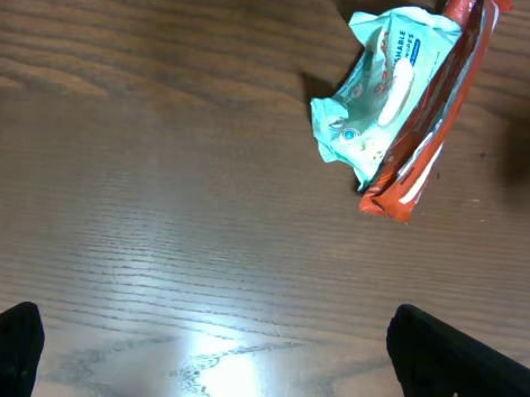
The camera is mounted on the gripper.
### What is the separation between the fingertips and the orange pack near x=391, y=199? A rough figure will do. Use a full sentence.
From the end effector fingertips to the orange pack near x=391, y=199 it is 212 mm.

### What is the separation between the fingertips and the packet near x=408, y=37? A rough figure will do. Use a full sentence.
From the end effector fingertips to the packet near x=408, y=37 it is 224 mm.

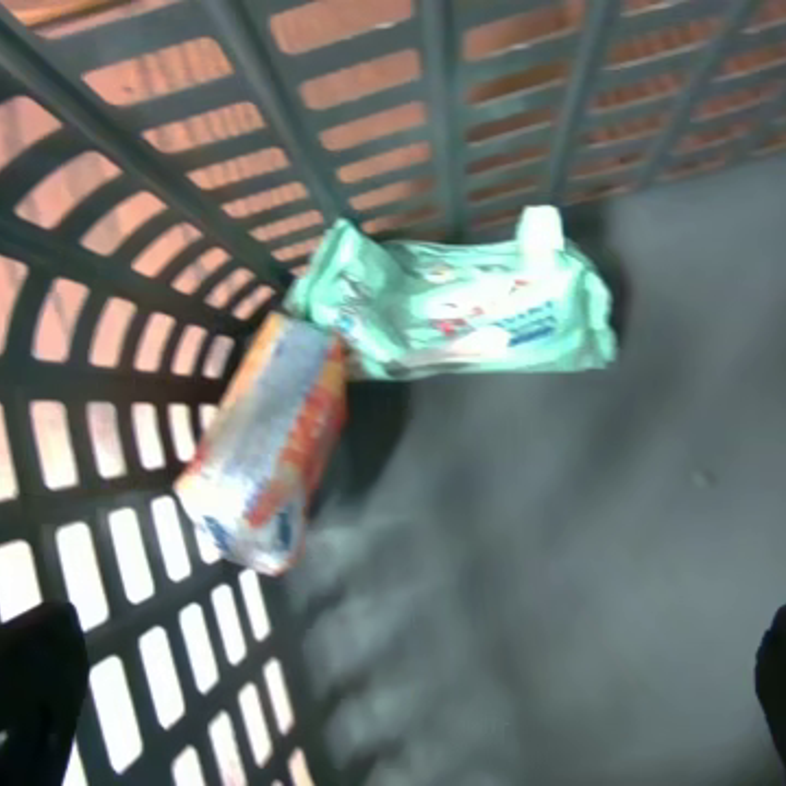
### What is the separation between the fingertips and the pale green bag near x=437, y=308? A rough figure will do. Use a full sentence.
From the end effector fingertips to the pale green bag near x=437, y=308 it is 168 mm.

